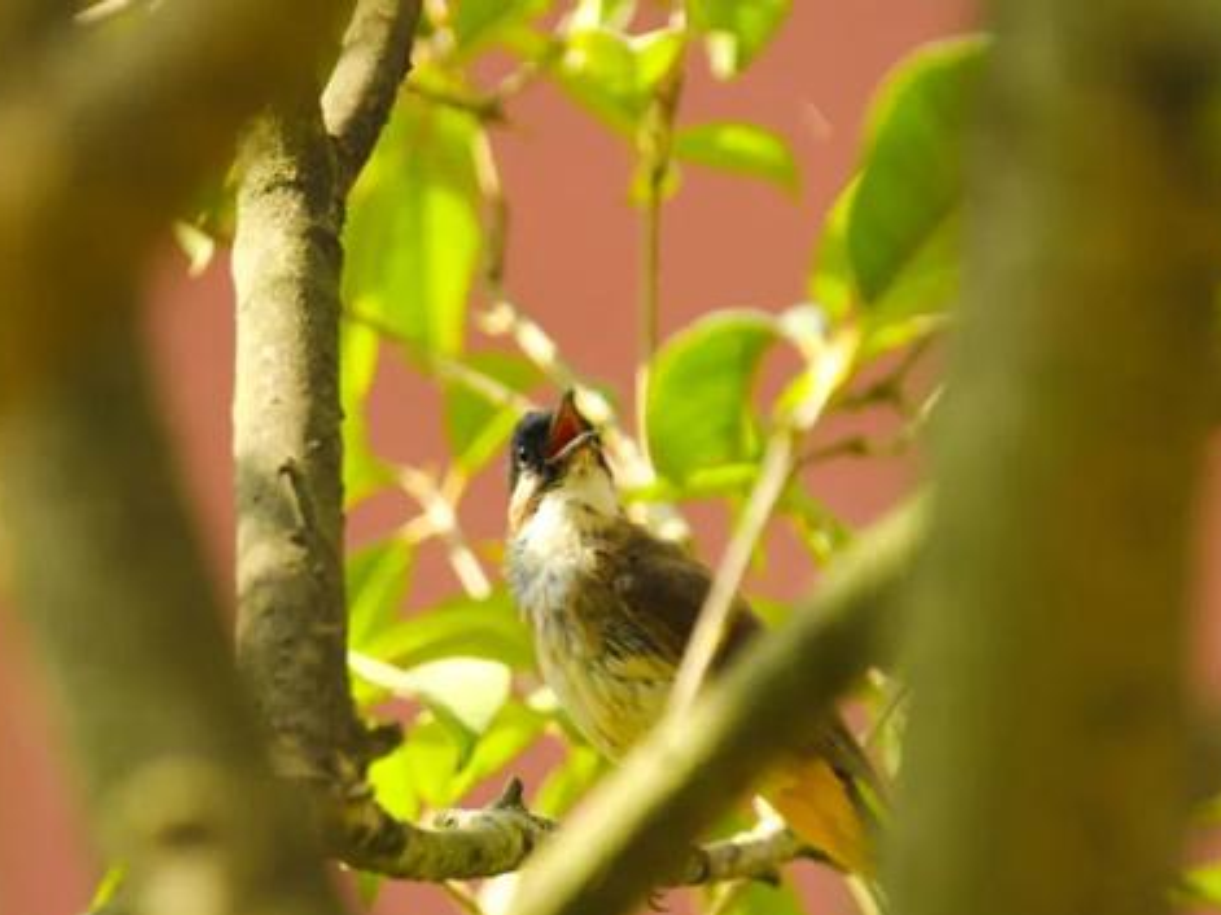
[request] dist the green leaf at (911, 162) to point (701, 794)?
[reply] 0.446 meters
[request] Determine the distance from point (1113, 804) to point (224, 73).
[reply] 0.151 meters
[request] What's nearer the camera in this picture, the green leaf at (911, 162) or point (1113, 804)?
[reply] point (1113, 804)
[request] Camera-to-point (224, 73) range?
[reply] 0.520 meters
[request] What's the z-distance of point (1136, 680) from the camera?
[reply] 0.510 meters
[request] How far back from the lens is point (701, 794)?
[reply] 0.564 meters
